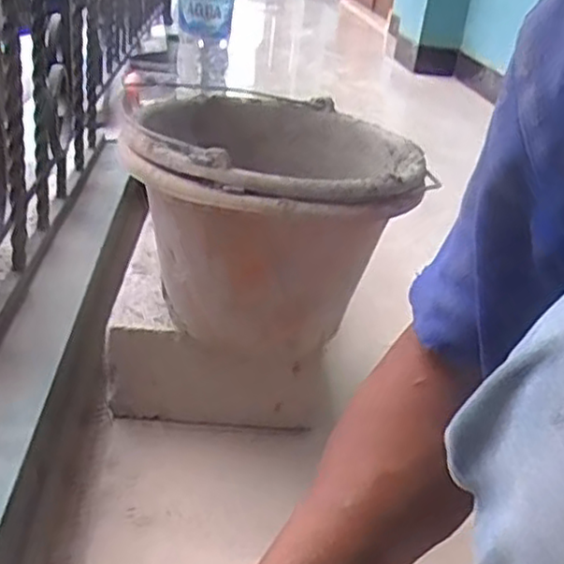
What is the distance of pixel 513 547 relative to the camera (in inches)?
7.34

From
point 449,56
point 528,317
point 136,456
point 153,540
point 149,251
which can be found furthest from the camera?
point 449,56

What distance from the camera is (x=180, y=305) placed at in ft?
2.062

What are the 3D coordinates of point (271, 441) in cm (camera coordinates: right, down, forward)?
(-1.0, 15.0, 68.2)

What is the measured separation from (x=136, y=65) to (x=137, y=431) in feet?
3.622

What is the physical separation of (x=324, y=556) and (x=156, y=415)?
0.369 metres

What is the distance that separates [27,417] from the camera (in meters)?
0.529

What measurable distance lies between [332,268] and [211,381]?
0.585ft

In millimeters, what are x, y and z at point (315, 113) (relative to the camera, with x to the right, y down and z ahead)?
(32, -162, 708)

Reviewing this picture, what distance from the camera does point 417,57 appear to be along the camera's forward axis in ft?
8.678

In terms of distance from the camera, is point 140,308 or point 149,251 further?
point 149,251

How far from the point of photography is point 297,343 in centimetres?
62.8

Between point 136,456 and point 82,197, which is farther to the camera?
point 82,197

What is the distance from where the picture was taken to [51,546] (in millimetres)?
560

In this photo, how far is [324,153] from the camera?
0.706 meters

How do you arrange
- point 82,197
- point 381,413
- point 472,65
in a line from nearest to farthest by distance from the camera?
1. point 381,413
2. point 82,197
3. point 472,65

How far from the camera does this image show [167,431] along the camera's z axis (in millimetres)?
681

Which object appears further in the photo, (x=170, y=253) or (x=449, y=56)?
(x=449, y=56)

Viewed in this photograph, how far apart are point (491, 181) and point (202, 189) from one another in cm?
25.9

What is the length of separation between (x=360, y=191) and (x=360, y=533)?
0.844 feet

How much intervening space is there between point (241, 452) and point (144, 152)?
0.289 metres

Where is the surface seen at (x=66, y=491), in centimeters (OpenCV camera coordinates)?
(-18.4, 18.0, 62.1)

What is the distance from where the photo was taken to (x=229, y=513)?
58.6cm
